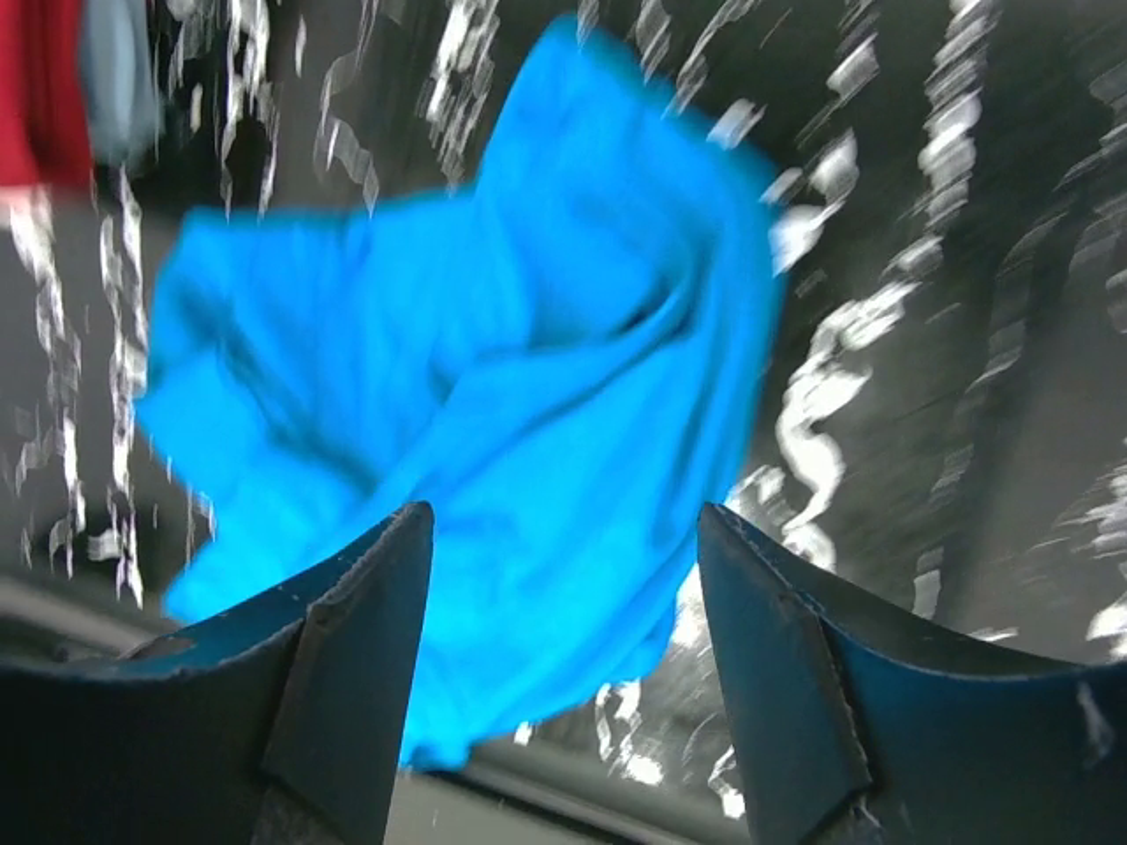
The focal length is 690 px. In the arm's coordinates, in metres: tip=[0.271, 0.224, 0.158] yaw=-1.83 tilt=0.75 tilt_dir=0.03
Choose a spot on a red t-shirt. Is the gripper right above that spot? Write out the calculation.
Red t-shirt: pixel (44, 141)
Where the gripper would land: (643, 435)
Offset right in the image ≈ -0.224 m
Offset up in the image ≈ 0.111 m
Image right, in the arm's axes = (cos(yaw), sin(yaw)) = (cos(-1.83), sin(-1.83)) = (-0.256, -0.967)
Image up, in the arm's axes = (-sin(yaw), cos(yaw)) = (0.967, -0.256)
Move = offset right · image right + offset up · image up = -0.224 · (-0.256, -0.967) + 0.111 · (0.967, -0.256) = (0.165, 0.188) m
Goal = tip + move = (0.271, 0.224) + (0.165, 0.188) = (0.436, 0.412) m
Distance to move = √(0.165² + 0.188²) = 0.250 m
Lined up (within 0.02 m)? 0.250 ≥ 0.02, so no
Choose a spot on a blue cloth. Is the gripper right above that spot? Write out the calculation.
Blue cloth: pixel (525, 351)
Where the gripper would land: (643, 435)
Offset right in the image ≈ -0.050 m
Offset up in the image ≈ 0.030 m
Image right, in the arm's axes = (cos(yaw), sin(yaw)) = (cos(-1.83), sin(-1.83)) = (-0.256, -0.967)
Image up, in the arm's axes = (-sin(yaw), cos(yaw)) = (0.967, -0.256)
Move = offset right · image right + offset up · image up = -0.050 · (-0.256, -0.967) + 0.030 · (0.967, -0.256) = (0.042, 0.041) m
Goal = tip + move = (0.271, 0.224) + (0.042, 0.041) = (0.313, 0.265) m
Distance to move = √(0.042² + 0.041²) = 0.059 m
Lined up (within 0.02 m)? 0.059 ≥ 0.02, so no
